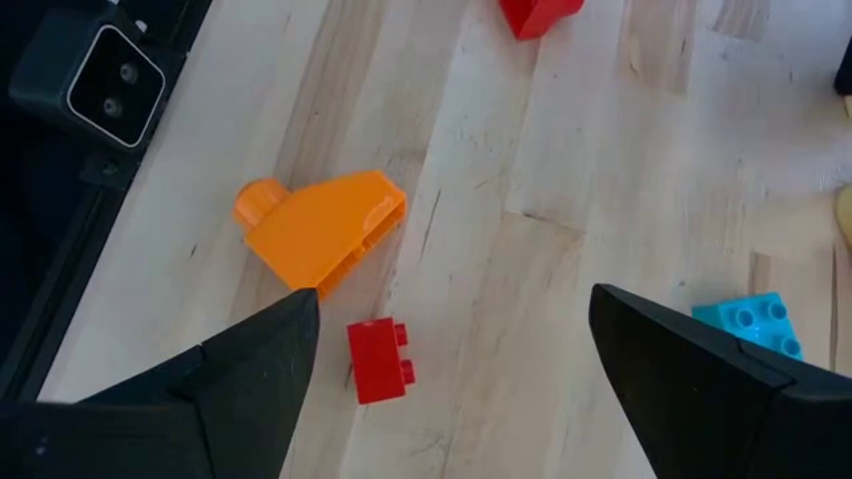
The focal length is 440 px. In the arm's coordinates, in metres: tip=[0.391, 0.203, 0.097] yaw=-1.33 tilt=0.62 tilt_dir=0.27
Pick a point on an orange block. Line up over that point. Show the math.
Orange block: at (320, 228)
Going straight down, the gripper lands at: (449, 332)
Offset right in the picture ~ -0.056 m
Offset up in the picture ~ 0.041 m
Picture right, in the arm's axes = (cos(yaw), sin(yaw)) = (cos(-1.33), sin(-1.33)) = (0.238, -0.971)
Picture up, in the arm's axes = (-sin(yaw), cos(yaw)) = (0.971, 0.238)
Move = offset right * picture right + offset up * picture up = -0.056 * (0.238, -0.971) + 0.041 * (0.971, 0.238) = (0.026, 0.064) m
Target = tip + move = (0.391, 0.203) + (0.026, 0.064) = (0.417, 0.267) m
Length of the move = sqrt(0.026**2 + 0.064**2) = 0.069 m
Lined up before the move (within 0.02 m)? 0.069 >= 0.02, so no
